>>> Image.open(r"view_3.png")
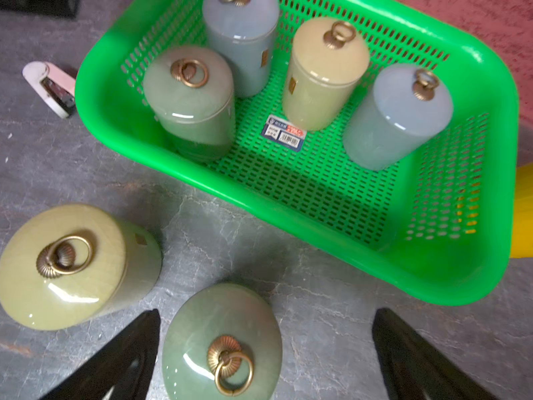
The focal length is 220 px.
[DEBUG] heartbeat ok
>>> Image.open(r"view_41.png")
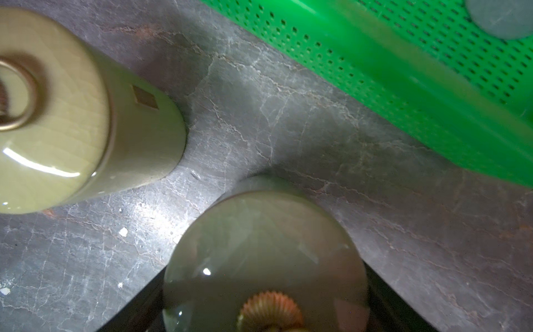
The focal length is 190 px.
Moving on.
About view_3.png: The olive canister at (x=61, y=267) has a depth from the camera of 0.14m.
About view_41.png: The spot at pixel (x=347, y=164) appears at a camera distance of 0.16m.
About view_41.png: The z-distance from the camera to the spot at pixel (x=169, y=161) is 0.14m.
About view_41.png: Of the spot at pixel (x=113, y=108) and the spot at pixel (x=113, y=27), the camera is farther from the spot at pixel (x=113, y=27).
